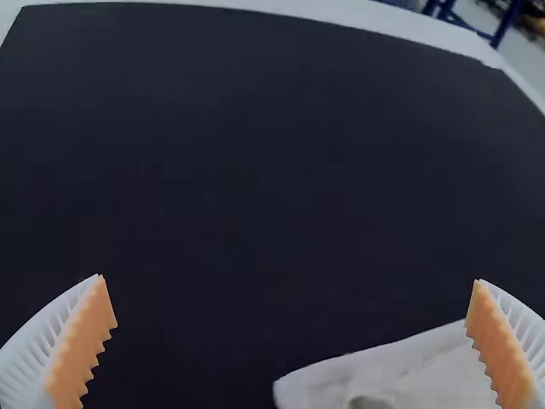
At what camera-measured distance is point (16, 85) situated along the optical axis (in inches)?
16.52

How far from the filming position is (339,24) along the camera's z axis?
2.740 ft

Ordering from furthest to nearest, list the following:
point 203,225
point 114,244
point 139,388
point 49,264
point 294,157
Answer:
point 294,157, point 203,225, point 114,244, point 49,264, point 139,388

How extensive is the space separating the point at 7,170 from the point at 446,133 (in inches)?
22.15

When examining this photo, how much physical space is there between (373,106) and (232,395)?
449 mm

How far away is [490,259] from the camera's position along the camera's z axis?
462 millimetres

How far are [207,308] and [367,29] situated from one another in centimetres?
73.1

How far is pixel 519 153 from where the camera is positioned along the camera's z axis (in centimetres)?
68.6

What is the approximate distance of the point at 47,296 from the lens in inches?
11.02

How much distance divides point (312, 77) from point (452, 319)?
0.380 meters

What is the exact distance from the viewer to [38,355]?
3.36 inches

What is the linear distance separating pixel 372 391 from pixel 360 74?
0.507 meters

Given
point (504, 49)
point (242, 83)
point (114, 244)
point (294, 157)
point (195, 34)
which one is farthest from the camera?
point (504, 49)

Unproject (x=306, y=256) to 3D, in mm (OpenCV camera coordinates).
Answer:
(11, 35, 387)

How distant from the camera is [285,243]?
389mm

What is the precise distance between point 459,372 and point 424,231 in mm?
169

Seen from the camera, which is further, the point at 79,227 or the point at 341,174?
the point at 341,174

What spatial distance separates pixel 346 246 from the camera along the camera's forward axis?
1.340 feet

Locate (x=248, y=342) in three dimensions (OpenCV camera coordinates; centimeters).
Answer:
(-3.1, 8.9, 31.4)

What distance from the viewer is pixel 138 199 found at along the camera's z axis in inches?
14.51

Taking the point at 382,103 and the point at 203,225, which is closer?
the point at 203,225

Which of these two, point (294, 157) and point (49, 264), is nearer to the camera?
point (49, 264)

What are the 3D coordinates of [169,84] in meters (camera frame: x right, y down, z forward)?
(-0.141, -0.145, 0.499)
